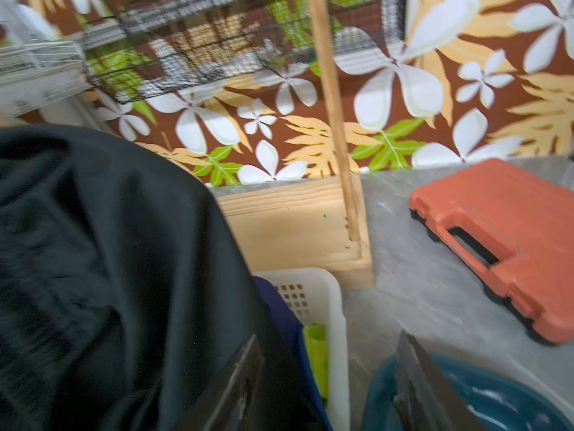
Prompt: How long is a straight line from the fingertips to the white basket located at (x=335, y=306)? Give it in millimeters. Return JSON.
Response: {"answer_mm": 168}

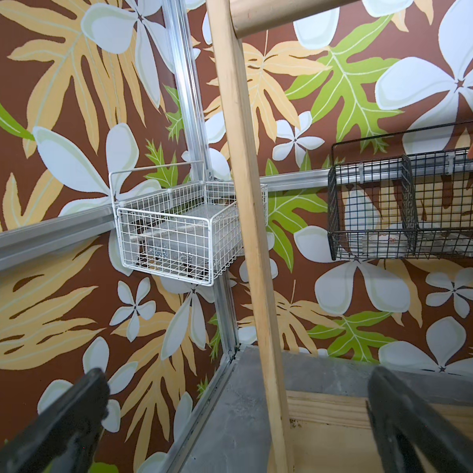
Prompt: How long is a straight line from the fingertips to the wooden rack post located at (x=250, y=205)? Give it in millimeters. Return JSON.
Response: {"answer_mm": 174}

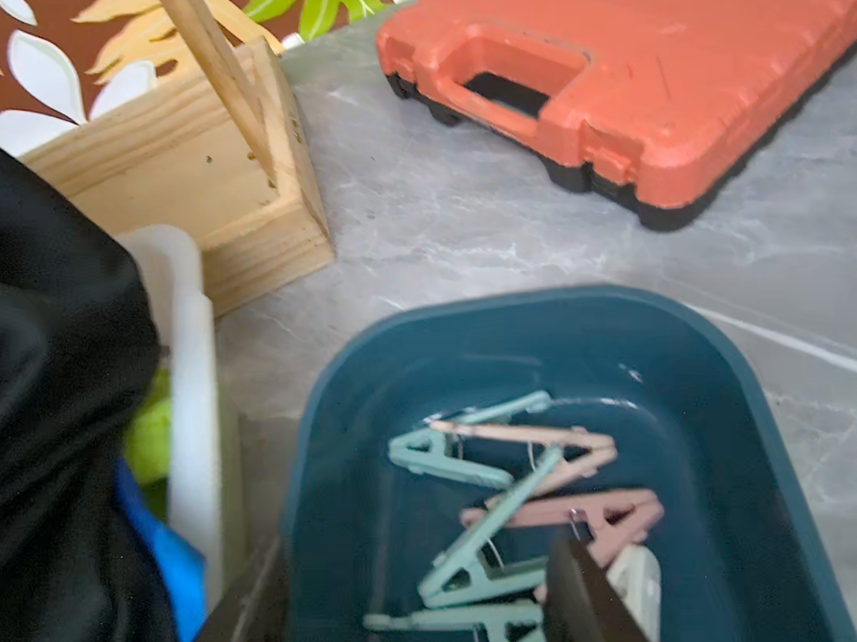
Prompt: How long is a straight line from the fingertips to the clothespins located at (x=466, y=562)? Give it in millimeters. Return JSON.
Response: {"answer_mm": 128}

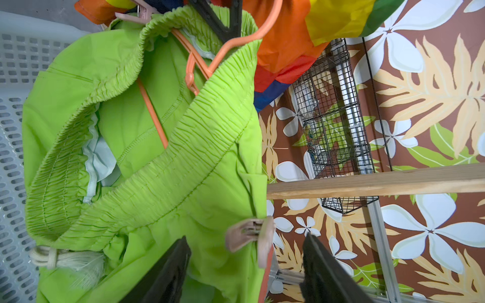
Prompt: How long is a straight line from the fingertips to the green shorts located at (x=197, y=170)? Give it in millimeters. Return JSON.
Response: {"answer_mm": 79}

